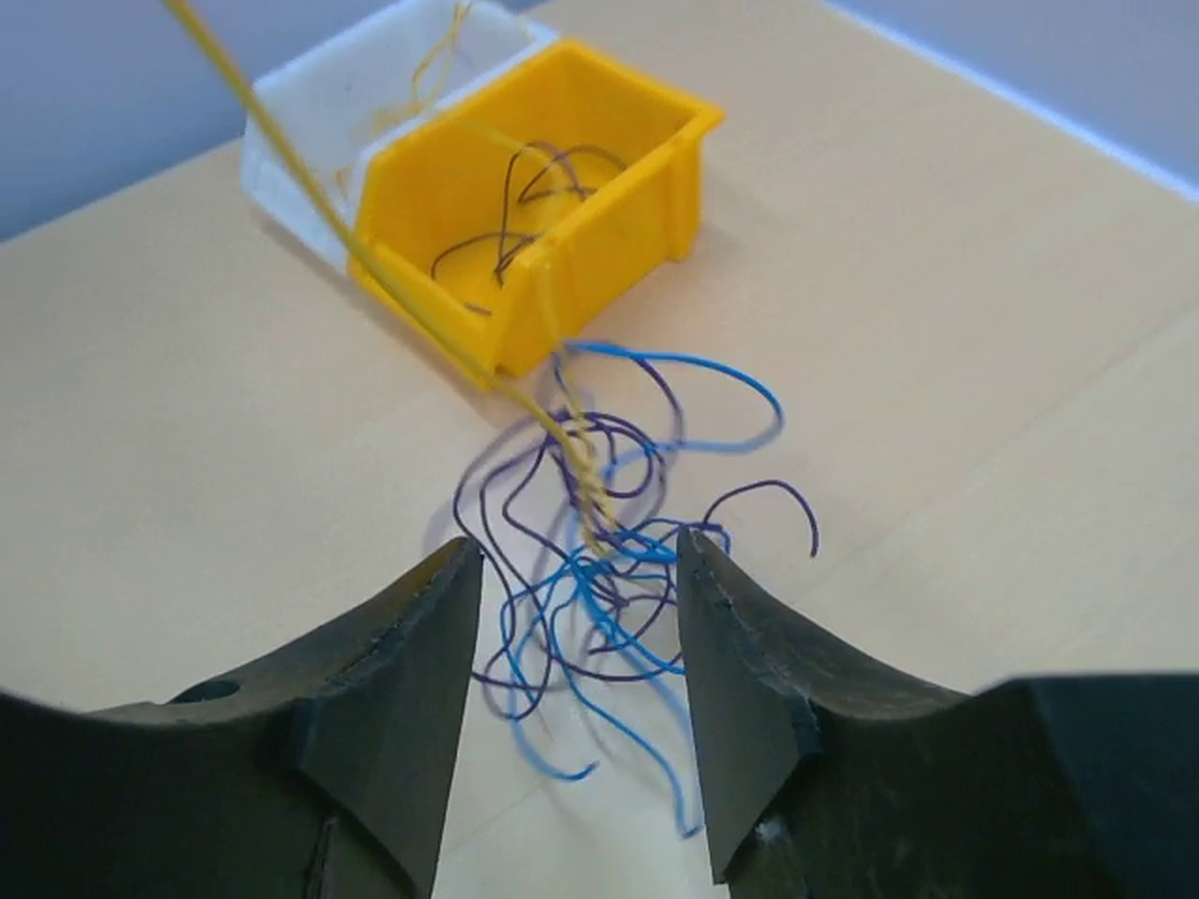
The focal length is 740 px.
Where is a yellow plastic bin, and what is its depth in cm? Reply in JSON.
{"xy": [596, 205], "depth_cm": 34.3}
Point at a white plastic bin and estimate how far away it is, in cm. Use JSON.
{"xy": [343, 102], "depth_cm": 45.1}
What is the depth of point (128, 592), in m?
0.34
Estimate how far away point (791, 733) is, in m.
0.06
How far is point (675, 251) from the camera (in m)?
0.42
